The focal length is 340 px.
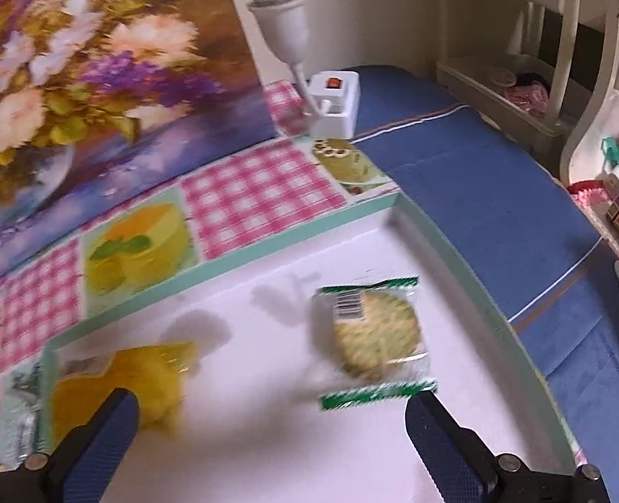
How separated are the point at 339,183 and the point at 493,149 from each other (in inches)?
7.23

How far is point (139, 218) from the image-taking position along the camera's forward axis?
296 millimetres

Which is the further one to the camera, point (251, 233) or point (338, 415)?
point (251, 233)

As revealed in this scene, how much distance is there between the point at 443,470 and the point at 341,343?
10.8 cm

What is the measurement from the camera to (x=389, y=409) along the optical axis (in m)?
0.173

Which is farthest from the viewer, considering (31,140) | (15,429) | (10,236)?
(10,236)

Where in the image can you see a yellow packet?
(123,385)

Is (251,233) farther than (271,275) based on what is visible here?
Yes

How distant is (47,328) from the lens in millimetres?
229

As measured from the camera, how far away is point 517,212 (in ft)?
0.847

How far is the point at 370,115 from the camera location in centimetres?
36.1

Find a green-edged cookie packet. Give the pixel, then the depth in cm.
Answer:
[373,341], 17.7 cm

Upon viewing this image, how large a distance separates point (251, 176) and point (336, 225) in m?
0.117

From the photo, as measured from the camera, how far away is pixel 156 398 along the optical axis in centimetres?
15.5

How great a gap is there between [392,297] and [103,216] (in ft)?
0.985

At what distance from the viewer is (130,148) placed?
29.0 cm

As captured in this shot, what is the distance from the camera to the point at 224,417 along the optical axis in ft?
0.582

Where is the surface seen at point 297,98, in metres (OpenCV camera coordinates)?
(-0.010, -0.192, 0.388)

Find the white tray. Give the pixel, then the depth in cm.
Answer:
(264, 455), 16.2 cm

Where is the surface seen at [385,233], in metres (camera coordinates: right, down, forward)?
(0.058, -0.014, 0.251)
